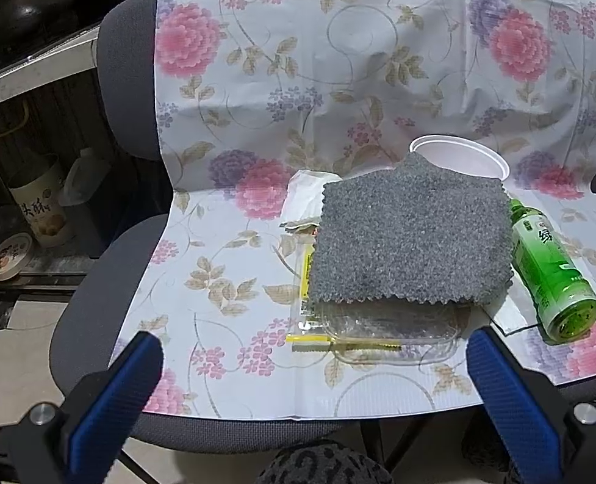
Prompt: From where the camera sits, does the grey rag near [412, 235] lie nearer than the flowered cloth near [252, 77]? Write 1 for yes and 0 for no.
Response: 1

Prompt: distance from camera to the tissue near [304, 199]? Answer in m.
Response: Estimated at 0.535m.

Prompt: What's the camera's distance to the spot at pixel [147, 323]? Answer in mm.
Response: 412mm, roughly.

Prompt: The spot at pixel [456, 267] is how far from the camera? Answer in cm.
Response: That's 32.4cm.

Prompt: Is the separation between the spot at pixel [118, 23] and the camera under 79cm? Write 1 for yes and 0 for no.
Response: 1

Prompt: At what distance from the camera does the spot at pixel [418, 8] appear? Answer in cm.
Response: About 42.6cm from the camera.

